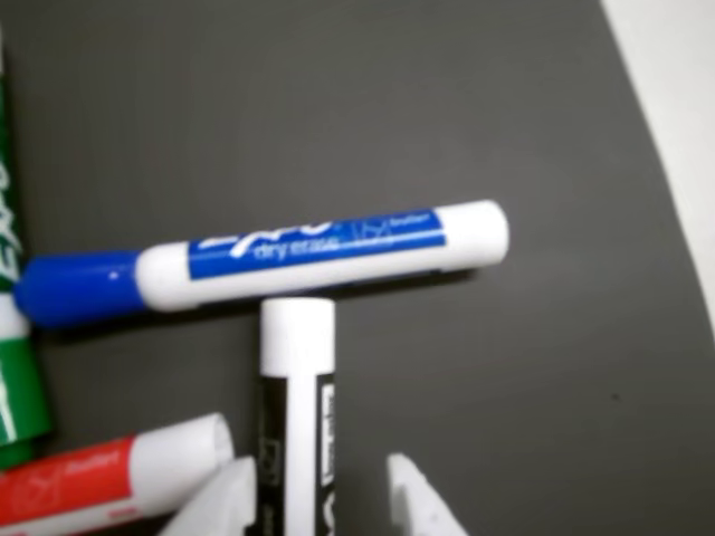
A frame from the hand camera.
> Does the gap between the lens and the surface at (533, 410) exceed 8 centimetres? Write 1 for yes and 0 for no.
1
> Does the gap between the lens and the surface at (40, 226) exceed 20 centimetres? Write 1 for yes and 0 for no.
0
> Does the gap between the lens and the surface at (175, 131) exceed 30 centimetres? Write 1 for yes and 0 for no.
0
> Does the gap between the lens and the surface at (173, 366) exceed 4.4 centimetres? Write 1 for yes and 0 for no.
1
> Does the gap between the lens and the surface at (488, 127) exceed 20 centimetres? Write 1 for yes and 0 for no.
0
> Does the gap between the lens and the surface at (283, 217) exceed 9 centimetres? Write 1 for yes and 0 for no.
1
